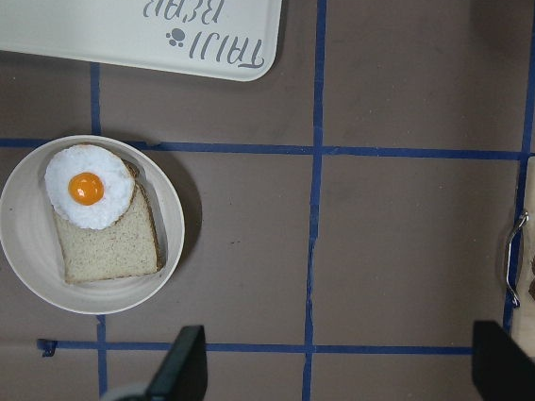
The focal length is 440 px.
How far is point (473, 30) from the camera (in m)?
0.481
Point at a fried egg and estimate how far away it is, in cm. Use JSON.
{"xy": [89, 181], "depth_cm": 46.2}
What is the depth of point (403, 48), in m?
0.481
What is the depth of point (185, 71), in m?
0.475
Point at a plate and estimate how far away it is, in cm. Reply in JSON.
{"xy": [28, 231], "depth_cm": 48.7}
